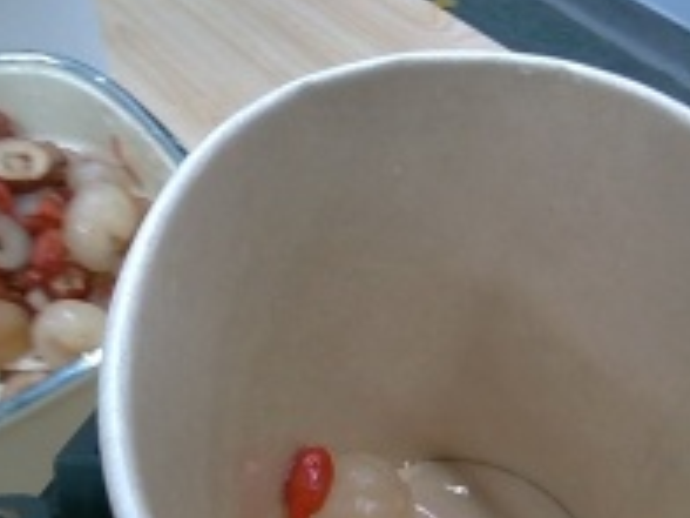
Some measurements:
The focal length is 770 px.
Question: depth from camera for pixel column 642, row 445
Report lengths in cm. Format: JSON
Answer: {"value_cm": 12.2}

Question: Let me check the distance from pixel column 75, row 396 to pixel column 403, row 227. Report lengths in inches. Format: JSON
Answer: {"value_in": 3.8}

